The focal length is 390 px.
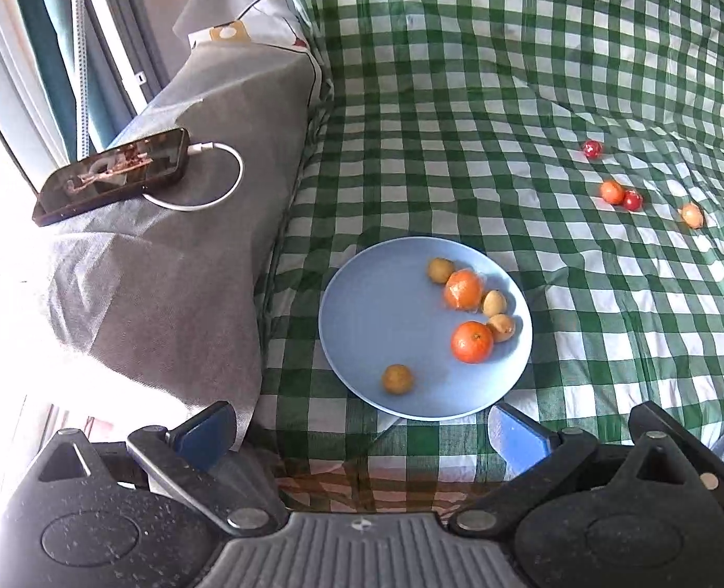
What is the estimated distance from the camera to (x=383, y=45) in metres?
0.582

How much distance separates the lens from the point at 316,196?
1.615 ft

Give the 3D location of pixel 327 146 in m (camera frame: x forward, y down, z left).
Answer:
(0.562, -0.225, 0.053)

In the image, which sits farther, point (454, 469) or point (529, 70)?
point (529, 70)

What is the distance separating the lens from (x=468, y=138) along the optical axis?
0.560 meters

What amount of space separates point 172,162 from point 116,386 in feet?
0.599

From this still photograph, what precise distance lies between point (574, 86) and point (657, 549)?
781 millimetres

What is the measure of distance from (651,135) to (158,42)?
1.166 metres

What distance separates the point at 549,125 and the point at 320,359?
0.556m

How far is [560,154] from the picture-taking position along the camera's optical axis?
533 millimetres

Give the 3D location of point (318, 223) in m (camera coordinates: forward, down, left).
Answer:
(0.463, -0.086, 0.052)

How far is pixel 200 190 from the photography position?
0.979 ft

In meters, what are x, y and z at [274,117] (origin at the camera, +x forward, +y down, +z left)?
(0.420, -0.211, 0.104)

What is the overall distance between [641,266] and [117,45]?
97.2cm

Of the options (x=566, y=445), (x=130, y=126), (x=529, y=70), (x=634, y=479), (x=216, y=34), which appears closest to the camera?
(x=634, y=479)

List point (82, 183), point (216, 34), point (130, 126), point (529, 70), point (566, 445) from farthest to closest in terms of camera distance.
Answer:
point (529, 70) → point (216, 34) → point (130, 126) → point (82, 183) → point (566, 445)

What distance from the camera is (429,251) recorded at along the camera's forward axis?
0.405 metres

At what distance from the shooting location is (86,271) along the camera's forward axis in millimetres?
230

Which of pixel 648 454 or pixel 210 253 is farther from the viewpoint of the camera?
pixel 210 253

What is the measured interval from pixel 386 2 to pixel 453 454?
0.679 meters

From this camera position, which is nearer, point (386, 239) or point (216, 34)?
point (386, 239)

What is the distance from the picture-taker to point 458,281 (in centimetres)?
36.2

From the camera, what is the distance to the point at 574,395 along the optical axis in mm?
317
